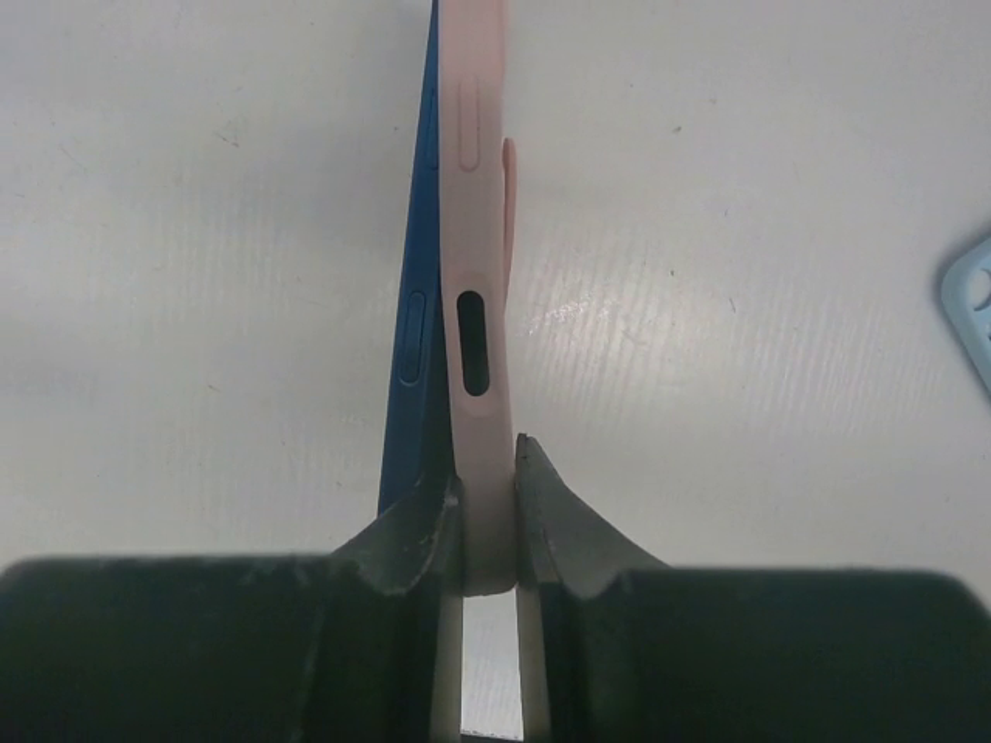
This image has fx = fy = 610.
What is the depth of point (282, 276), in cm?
22.2
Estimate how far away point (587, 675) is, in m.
0.048
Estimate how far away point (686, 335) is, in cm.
23.2
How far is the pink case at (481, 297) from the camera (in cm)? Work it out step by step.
Actual size ~ 1.1 cm
Edges: (444, 298), (506, 297)
Size in pixels = sqrt((506 - 444)**2 + (298 - 297)**2) = 62 px
Distance = focal length * actual size / size in pixels = 610 * 1.1 / 62 = 10.8 cm
